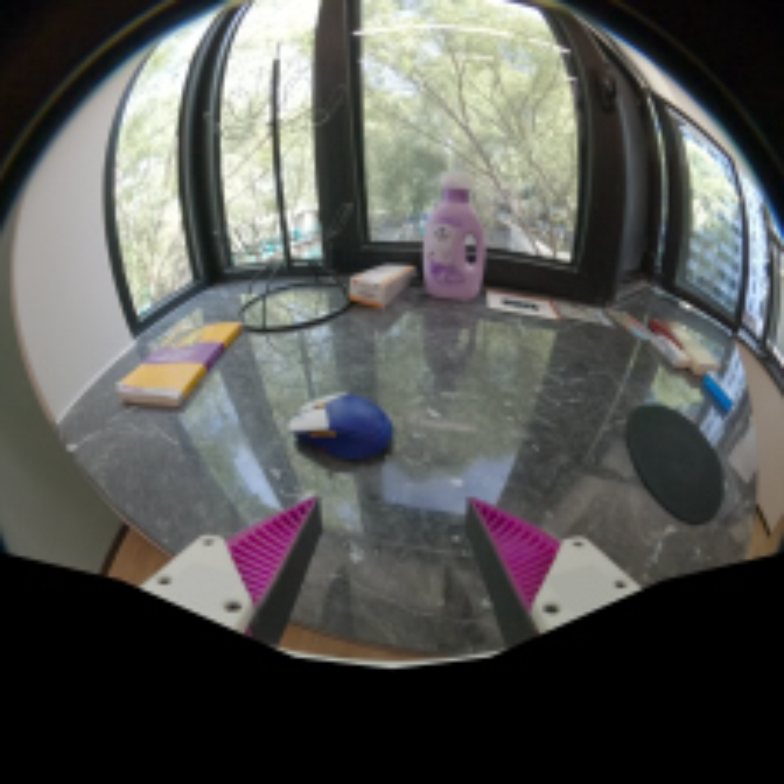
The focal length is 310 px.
### Which one's further back, the mouse or the pink bottle? Answer in JSON.
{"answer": "pink bottle"}

### Can I get the width of the mouse in millimetres? Roughly is fine. Answer in JSON.
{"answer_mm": 62}

### Determine the distance from the pink bottle located at x=449, y=274 to the mouse located at x=344, y=425. Report lengths in millimetres. Roughly is fine. Answer in JSON.
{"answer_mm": 434}

